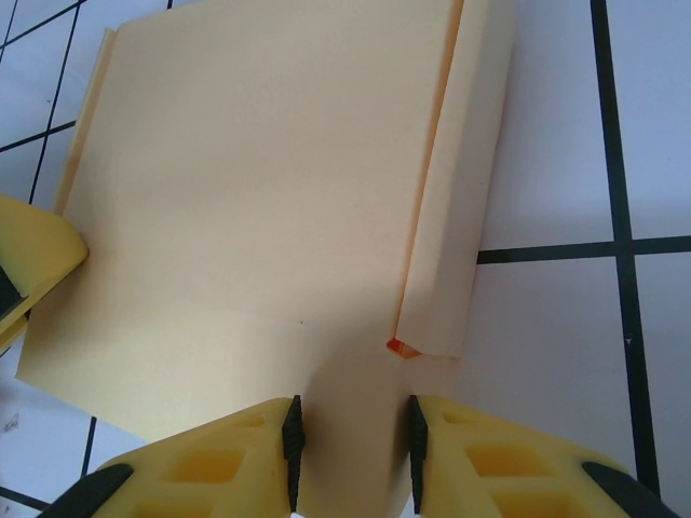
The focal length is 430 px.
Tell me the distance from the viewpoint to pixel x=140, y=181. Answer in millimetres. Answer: Approx. 144 mm.
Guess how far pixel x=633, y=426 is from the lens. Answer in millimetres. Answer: Approx. 97 mm.
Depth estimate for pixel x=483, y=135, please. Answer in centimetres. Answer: Approx. 11.2 cm.
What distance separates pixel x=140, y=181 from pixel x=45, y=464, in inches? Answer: Approx. 5.7 in.
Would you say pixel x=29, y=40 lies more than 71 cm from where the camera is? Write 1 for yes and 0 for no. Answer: 0
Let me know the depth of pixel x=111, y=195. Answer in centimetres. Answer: Approx. 15.0 cm.
